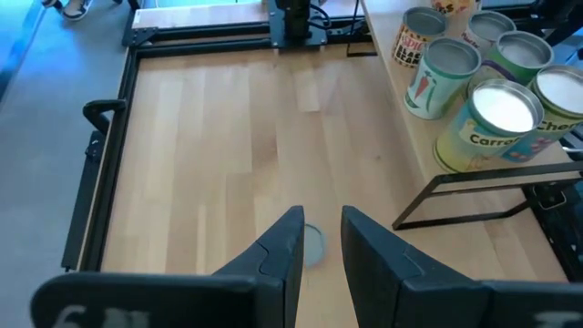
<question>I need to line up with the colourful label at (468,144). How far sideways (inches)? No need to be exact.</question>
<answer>7 right</answer>
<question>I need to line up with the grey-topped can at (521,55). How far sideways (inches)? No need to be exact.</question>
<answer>10 right</answer>
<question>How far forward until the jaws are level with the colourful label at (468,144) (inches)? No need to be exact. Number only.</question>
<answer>8</answer>
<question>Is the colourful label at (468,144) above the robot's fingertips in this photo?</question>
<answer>Yes</answer>
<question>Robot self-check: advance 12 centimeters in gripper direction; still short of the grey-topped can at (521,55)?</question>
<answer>Yes</answer>
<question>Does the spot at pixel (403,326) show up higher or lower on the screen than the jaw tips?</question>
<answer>Lower</answer>
